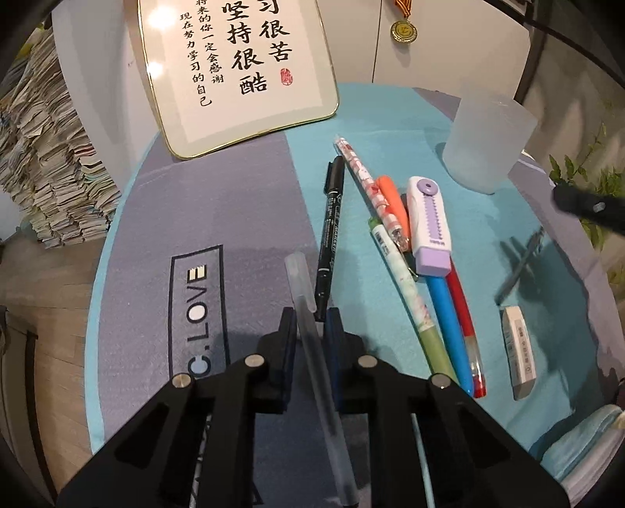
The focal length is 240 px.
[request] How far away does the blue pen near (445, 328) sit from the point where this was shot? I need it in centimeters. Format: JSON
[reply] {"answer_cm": 11.9}
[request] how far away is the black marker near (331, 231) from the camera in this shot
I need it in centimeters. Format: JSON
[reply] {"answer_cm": 15.0}
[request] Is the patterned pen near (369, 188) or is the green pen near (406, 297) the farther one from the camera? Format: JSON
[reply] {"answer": "patterned pen"}
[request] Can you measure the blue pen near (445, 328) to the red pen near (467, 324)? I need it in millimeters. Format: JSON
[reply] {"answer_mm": 15}
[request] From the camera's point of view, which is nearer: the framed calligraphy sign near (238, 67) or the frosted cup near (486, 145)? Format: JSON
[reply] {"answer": "frosted cup"}
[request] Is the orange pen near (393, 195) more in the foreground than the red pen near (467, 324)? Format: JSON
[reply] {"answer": false}
